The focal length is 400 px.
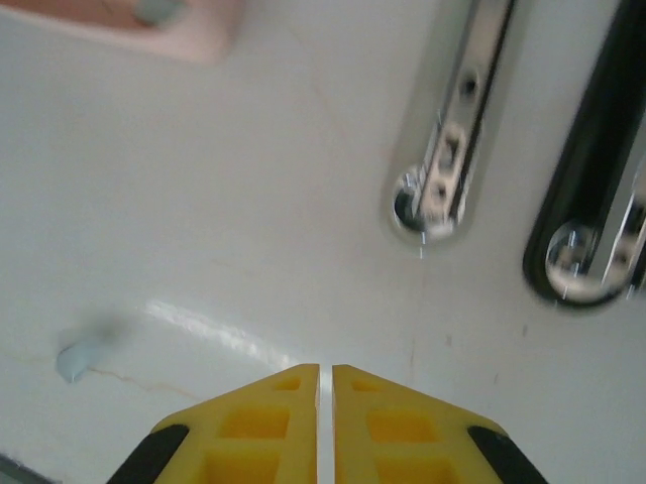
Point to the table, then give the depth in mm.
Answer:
(201, 202), 184 mm

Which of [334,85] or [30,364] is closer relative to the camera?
[334,85]

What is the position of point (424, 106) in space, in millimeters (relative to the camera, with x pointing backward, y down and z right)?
(-160, -55, 42)

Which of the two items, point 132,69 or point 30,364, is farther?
point 30,364

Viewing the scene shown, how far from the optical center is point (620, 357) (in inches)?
6.15

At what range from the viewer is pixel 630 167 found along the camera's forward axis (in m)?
0.132

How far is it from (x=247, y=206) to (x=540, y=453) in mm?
164

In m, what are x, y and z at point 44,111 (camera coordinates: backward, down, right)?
(-0.195, -0.065, -0.137)

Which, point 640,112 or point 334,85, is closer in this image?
point 640,112

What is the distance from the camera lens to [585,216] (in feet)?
0.476

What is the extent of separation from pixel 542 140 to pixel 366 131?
0.070 meters

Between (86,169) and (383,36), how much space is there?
153 mm

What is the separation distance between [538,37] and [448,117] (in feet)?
0.155

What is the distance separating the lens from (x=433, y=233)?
16.6 cm

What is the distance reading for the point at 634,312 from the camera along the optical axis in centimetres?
15.4

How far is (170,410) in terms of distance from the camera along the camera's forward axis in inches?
7.64

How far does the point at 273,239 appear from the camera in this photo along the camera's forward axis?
17.8 cm

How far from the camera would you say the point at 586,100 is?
15.1cm
